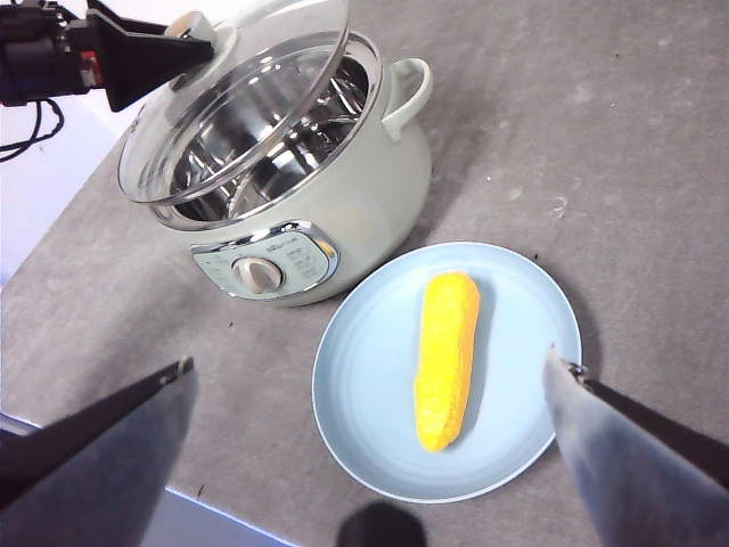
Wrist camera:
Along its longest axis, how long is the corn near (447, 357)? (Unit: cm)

12.9 cm.

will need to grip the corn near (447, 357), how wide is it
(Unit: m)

0.037 m.

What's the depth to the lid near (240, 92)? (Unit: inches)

19.7 in.

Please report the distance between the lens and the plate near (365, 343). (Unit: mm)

421 mm.

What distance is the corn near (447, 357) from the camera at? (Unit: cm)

35.0 cm.

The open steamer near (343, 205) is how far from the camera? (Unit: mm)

391 mm.

